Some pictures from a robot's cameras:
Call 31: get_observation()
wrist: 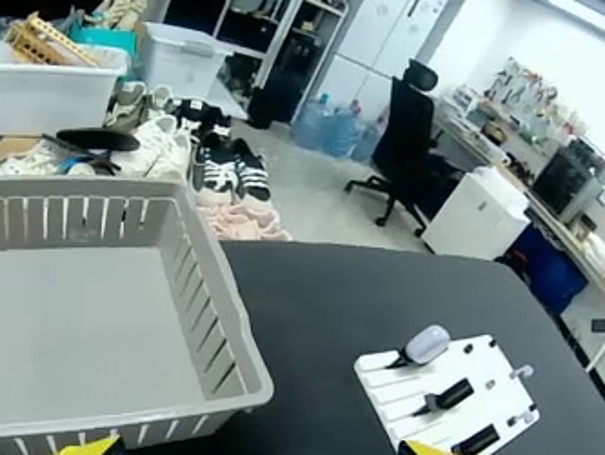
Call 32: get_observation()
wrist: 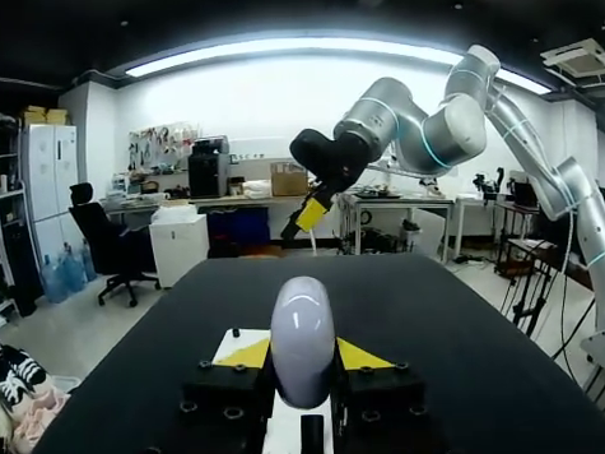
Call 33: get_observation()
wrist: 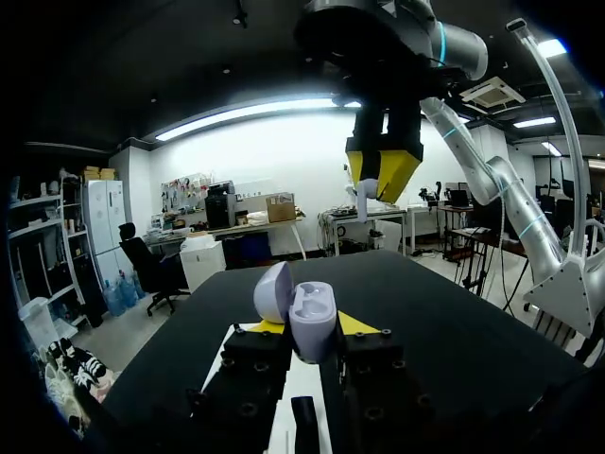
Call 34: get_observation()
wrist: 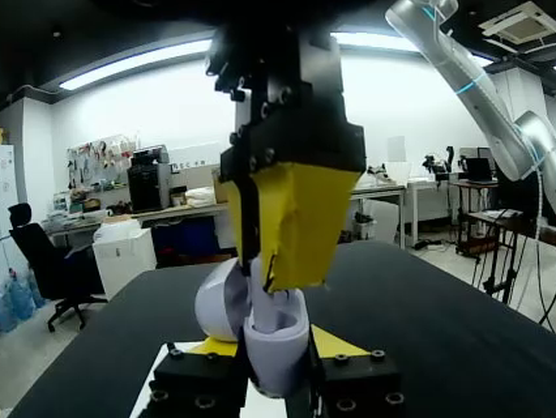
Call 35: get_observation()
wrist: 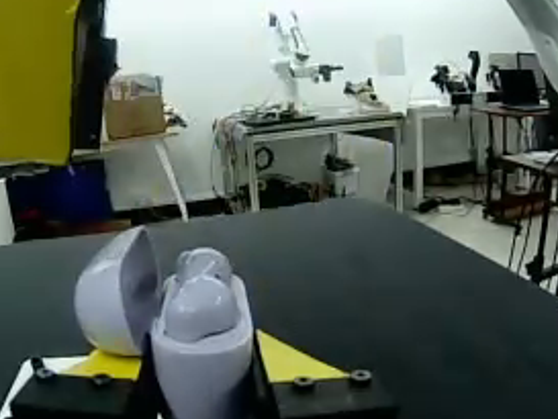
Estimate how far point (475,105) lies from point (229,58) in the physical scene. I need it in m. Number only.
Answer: 1.78
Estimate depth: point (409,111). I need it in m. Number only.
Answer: 2.76
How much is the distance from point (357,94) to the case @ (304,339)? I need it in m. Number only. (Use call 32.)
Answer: 3.34
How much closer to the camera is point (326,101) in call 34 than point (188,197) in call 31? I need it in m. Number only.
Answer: 0.28
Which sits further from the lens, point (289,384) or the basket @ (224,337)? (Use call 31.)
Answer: point (289,384)
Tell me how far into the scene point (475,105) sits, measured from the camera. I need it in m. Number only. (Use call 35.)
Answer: 2.71
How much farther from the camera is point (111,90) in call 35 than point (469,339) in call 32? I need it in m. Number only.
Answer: 1.90
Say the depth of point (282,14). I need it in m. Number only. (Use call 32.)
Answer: 2.27
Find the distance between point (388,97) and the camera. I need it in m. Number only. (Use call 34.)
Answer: 3.11
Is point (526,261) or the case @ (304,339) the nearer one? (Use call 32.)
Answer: case @ (304,339)
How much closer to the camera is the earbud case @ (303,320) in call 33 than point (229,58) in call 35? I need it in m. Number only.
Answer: 2.89
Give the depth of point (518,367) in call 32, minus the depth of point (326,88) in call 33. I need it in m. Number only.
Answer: -2.14
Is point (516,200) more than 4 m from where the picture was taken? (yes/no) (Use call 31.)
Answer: no
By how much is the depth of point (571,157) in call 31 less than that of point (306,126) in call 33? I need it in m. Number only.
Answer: 0.58
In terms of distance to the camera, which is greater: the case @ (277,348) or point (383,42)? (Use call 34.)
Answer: point (383,42)
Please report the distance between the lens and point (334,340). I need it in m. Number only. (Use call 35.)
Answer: 0.37
